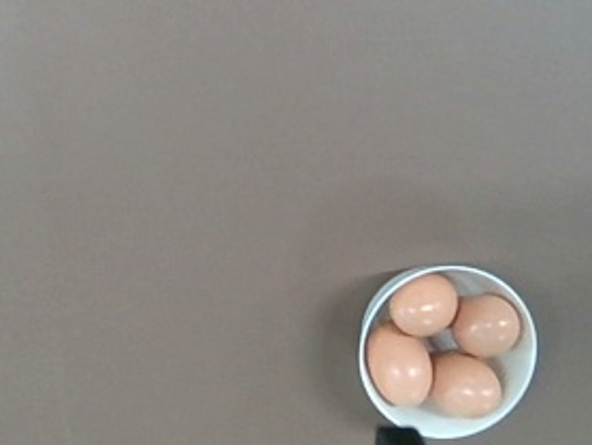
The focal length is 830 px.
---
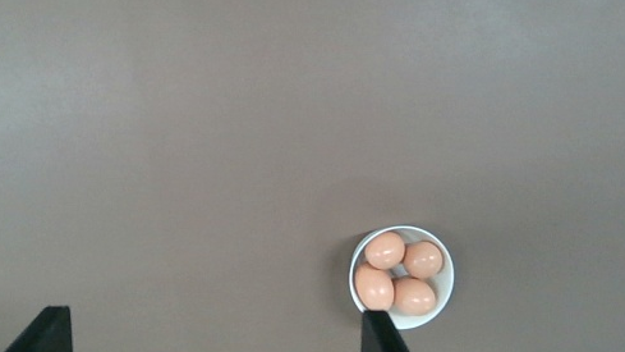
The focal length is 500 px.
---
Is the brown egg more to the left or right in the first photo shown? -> Right.
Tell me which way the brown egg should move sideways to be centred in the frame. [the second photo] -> Left.
